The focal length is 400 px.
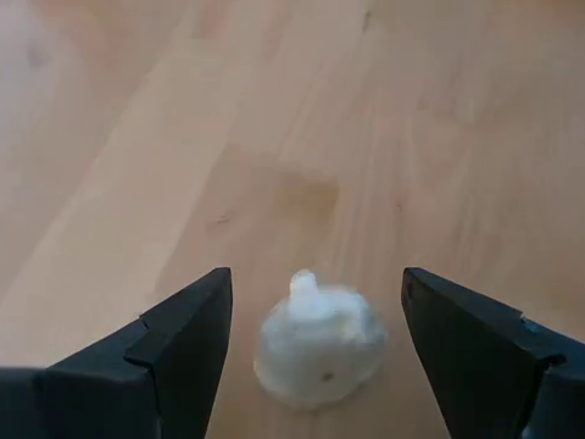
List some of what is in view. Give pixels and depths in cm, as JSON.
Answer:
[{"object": "small whitish garlic-like bulb", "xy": [321, 348], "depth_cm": 9.6}]

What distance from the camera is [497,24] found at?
7.60 inches

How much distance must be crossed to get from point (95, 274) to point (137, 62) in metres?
0.099

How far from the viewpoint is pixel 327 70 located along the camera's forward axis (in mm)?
177

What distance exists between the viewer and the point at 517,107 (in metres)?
0.171

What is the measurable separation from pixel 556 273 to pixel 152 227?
143mm

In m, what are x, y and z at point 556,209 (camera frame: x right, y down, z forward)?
(0.099, -0.004, 0.150)

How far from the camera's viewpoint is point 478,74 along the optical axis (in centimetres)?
17.8

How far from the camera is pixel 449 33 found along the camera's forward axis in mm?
189

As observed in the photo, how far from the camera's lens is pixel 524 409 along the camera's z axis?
0.064 metres

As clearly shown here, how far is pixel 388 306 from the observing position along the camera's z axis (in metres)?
0.131

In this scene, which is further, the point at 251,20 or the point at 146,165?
the point at 251,20

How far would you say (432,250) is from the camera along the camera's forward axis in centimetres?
14.1

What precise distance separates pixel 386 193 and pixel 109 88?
0.125 meters

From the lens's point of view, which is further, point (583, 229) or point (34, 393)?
point (583, 229)

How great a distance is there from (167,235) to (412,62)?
0.432 ft

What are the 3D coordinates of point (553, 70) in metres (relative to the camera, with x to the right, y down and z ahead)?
(0.118, -0.068, 0.181)

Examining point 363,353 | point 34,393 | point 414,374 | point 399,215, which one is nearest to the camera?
point 34,393
